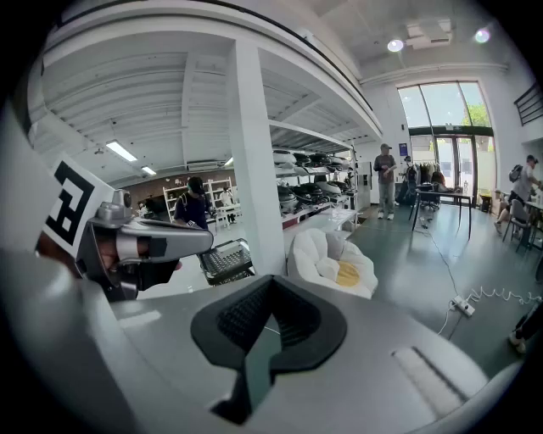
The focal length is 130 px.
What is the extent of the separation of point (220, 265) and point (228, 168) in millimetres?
4079

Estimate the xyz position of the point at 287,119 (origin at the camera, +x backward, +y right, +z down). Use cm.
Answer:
(-237.2, 25.9, -203.8)

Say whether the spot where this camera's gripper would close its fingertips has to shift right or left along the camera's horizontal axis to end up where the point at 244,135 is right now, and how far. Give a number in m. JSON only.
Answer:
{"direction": "left", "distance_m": 0.180}

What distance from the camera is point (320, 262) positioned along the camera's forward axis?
105.3cm

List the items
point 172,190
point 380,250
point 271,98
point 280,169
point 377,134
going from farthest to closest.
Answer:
point 172,190 > point 377,134 > point 271,98 > point 380,250 > point 280,169

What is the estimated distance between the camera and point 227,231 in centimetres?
396.4

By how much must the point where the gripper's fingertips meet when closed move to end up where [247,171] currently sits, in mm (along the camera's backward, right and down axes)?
(-657, -165, -323)

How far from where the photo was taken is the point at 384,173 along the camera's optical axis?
2182mm

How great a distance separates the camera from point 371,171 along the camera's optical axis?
3.842 metres

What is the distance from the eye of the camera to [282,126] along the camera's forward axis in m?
0.990

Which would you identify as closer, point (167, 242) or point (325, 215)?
point (167, 242)

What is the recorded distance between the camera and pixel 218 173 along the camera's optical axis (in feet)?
14.113

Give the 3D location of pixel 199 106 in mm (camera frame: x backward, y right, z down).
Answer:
(-1484, -1187, -1716)

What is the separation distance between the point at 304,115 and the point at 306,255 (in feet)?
9.876

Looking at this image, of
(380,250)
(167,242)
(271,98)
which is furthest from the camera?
(271,98)

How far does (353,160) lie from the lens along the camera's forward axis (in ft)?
6.507

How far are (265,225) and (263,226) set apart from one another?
1.7 centimetres

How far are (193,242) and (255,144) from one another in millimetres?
802

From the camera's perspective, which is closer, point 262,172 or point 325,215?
point 262,172

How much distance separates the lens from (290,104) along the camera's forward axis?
6.643 feet

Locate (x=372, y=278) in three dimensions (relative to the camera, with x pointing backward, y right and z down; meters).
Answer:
(-0.869, 0.832, 0.542)

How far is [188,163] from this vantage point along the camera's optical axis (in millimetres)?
3866

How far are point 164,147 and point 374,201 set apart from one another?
6.706 meters

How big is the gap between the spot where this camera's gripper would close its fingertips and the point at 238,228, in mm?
4243

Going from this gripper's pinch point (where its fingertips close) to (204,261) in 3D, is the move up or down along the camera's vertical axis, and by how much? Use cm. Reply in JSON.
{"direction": "down", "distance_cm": 44.2}

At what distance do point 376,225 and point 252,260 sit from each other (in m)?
2.561

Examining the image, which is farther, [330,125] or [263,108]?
[330,125]
